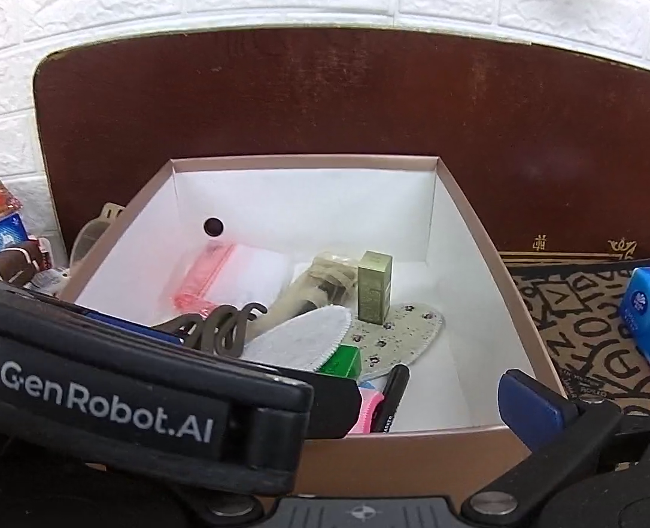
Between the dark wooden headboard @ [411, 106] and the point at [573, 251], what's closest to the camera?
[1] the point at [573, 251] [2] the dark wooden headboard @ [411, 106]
2
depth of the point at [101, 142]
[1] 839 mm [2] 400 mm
2
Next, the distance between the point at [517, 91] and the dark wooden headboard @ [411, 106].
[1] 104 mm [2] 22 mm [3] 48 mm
1
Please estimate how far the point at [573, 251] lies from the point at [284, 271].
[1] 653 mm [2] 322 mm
2
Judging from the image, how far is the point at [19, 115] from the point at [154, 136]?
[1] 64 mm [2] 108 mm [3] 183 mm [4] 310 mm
3
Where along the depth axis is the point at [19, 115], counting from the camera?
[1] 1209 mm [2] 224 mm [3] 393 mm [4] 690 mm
3
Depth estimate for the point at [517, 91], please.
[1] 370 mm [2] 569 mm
1
